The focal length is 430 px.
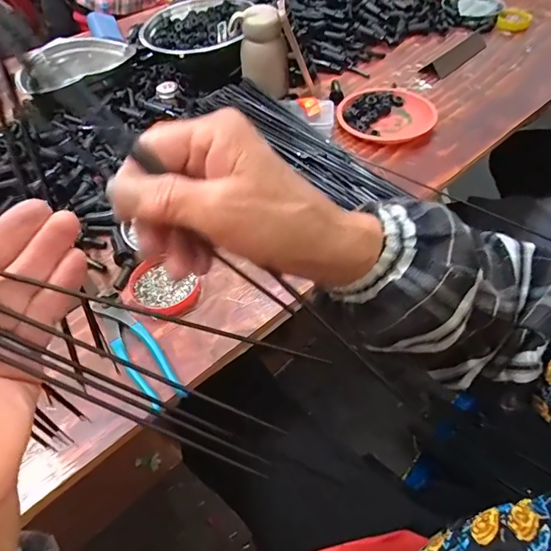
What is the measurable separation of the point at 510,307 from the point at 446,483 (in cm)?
94.8

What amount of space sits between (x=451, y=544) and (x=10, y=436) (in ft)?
0.791

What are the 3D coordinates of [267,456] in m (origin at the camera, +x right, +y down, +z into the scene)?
(-0.011, 0.239, 0.573)

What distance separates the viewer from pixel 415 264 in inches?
9.62

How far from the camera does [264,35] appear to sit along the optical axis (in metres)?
0.685

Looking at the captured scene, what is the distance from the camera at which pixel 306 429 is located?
568 mm

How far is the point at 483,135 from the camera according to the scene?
697 mm

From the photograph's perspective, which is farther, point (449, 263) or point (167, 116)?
point (167, 116)

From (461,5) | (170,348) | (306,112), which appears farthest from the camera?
(461,5)

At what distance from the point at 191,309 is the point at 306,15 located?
723 mm

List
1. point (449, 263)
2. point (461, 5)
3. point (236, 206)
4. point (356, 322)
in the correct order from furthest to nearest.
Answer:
point (461, 5)
point (356, 322)
point (449, 263)
point (236, 206)

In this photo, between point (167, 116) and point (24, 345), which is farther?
point (167, 116)

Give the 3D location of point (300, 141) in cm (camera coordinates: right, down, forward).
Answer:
(3.6, -19.1, 62.0)

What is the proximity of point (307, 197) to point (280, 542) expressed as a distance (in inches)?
19.88

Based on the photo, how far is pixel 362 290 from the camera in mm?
257

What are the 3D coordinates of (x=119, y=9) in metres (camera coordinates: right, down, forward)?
(-0.643, -1.097, 1.789)

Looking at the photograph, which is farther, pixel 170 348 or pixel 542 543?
pixel 170 348

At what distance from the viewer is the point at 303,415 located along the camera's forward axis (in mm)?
572

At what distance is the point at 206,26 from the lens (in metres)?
0.843

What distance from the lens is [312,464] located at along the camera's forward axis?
560 millimetres

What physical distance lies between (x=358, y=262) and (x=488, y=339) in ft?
0.403

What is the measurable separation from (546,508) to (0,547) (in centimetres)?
25.1

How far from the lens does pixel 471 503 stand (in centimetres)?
99.9
